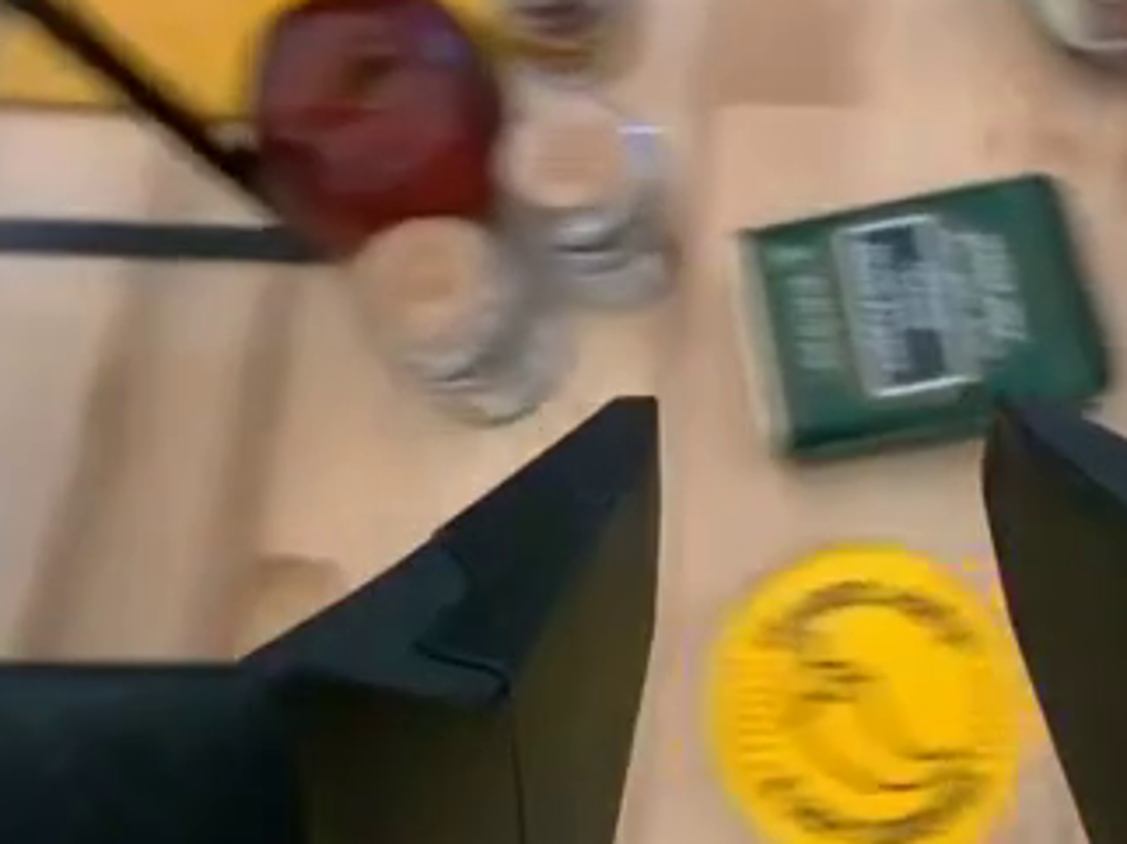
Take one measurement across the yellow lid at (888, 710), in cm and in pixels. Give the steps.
Physical size ≈ 4.6 cm
Edge pixels: (712, 710), (1020, 710)
Apparent size = 1020 - 712 = 308 px
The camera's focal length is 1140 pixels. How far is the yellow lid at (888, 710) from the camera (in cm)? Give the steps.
Depth = focal length × physical size / apparent size = 1140 × 4.6 / 308 = 17.0 cm
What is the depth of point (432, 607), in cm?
6.5
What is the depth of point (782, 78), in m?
0.333
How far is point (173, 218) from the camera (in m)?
0.342
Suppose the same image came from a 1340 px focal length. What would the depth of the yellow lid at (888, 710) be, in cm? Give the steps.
Depth = focal length × physical size / apparent size = 1340 × 4.6 / 308 = 20.0 cm
